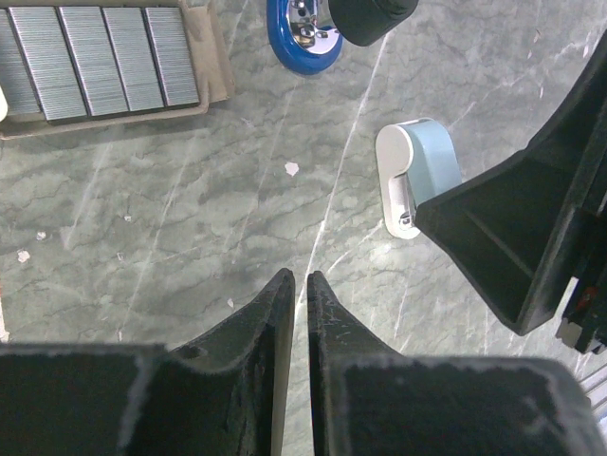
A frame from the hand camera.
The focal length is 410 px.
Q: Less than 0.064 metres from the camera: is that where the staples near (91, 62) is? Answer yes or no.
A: no
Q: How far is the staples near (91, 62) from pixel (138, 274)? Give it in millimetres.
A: approximately 79 millimetres
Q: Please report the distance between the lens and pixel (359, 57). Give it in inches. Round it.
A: approximately 8 inches
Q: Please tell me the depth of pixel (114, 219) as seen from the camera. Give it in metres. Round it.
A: approximately 0.16 metres
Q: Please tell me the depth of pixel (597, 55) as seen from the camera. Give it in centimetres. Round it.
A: approximately 10 centimetres
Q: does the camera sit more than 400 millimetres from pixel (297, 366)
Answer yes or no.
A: no
